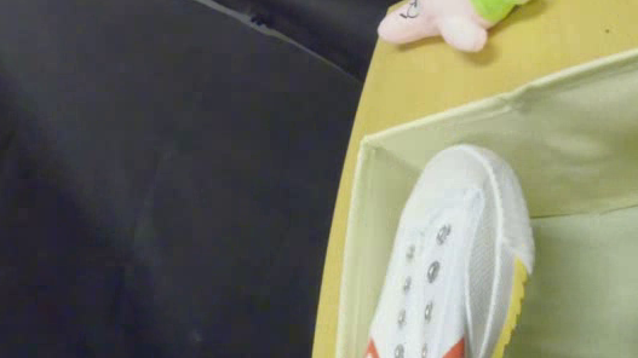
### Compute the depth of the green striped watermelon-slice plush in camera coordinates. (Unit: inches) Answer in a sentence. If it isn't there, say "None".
None

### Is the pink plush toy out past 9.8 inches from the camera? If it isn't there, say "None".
Yes

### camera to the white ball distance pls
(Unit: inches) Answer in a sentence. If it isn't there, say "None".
None

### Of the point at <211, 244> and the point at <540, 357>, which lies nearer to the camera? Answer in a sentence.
I'd say the point at <540, 357>.

